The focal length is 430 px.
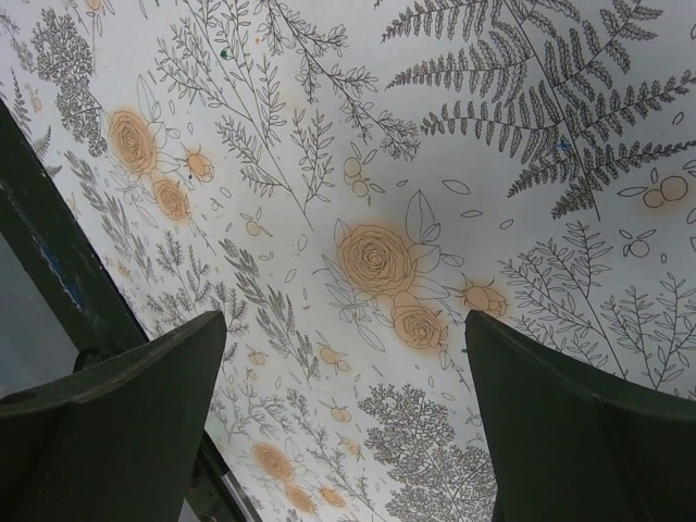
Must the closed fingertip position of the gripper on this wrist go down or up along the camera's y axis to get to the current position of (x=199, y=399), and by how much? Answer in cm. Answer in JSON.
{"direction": "down", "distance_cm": 2.0}

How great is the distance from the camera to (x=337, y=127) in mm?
197

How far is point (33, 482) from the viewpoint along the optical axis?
0.061 meters

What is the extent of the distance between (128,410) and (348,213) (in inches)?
5.79

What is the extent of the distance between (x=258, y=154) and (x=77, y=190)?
0.177 meters

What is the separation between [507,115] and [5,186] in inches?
15.94

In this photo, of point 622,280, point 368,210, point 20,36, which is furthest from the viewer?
point 20,36

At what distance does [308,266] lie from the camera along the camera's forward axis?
0.789ft

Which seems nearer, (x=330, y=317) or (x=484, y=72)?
(x=484, y=72)

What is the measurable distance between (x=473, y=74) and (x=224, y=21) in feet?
0.396

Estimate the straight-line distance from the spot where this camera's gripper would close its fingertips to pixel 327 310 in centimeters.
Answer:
10.0

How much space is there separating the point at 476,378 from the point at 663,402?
0.221 feet

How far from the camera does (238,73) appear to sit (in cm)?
20.8

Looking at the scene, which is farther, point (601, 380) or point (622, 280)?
point (622, 280)

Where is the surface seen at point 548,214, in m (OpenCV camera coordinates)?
(0.080, -0.020, 0.170)

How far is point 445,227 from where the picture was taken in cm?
19.3

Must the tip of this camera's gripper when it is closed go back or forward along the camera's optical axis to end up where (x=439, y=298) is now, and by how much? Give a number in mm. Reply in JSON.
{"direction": "forward", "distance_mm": 61}

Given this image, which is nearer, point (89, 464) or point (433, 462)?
point (89, 464)

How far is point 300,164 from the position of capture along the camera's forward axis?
8.43 inches

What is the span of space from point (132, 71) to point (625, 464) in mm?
278

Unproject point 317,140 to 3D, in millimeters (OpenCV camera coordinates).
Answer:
(-15, -60, 204)

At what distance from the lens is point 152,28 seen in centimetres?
22.1

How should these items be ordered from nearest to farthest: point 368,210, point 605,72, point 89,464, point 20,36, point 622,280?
point 89,464 < point 605,72 < point 622,280 < point 368,210 < point 20,36

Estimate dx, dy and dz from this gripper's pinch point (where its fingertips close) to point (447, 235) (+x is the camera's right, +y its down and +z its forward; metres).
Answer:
(0.046, -0.033, 0.045)

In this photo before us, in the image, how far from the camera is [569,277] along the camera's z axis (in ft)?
0.580

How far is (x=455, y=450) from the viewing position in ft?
0.814

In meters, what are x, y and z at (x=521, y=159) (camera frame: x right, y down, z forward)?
(0.068, -0.042, 0.166)
